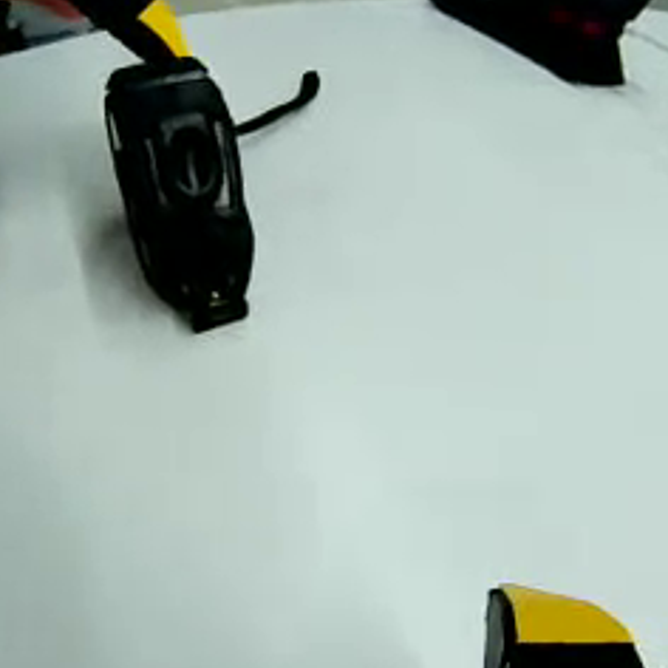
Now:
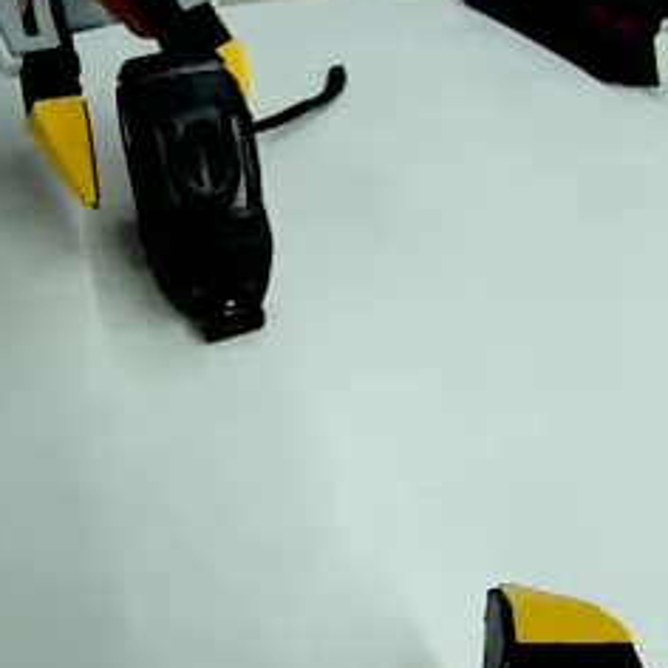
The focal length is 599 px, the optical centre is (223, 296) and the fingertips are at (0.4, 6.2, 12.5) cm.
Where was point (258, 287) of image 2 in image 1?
[240, 280]
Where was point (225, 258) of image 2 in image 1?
[209, 256]
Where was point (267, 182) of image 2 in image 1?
[248, 183]
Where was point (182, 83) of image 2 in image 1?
[168, 91]
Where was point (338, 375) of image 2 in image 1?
[318, 365]
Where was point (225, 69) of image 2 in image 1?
[208, 77]
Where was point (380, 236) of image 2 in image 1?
[356, 233]
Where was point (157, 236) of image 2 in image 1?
[147, 236]
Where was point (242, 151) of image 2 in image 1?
[224, 154]
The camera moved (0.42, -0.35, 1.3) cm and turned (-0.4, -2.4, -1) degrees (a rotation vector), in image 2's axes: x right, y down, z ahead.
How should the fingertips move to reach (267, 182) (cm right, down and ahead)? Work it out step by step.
In image 1: (248, 183)
Lens distortion: small
With the camera's turn undone = (248, 183) rotated by (0.4, 2.4, 1) degrees = (275, 179)
Disparity in x = 275 - 267 = 8 px, too small to triangulate
Depth by eye ≈ 29.6 cm
Right of the camera = (x - centre x) * depth / focal length = (267 - 223) * 29.6 / 599 = 2.2 cm
Down from the camera = (y - centre y) * depth / focal length = (182 - 296) * 29.6 / 599 = -5.6 cm
Offset = (right, down, depth) - fingertips = (2.2, -5.6, 29.6) - (0.4, 6.2, 12.5) = (1.8, -11.8, 17.1) cm
Between the fingers? no
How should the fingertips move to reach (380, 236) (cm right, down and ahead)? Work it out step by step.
In image 1: (356, 233)
Lens distortion: small
With the camera's turn undone = (356, 233) rotated by (0.4, 2.4, 1) degrees = (384, 231)
Disparity in y = 231 - 236 = -5 px, too small to triangulate
Depth by eye ≈ 26.1 cm
Right of the camera ≈ 7.1 cm
Down from the camera ≈ -2.7 cm
Offset = (right, down, depth) - fingertips = (7.1, -2.7, 26.1) - (0.4, 6.2, 12.5) = (6.7, -8.9, 13.6) cm
Between the fingers? no
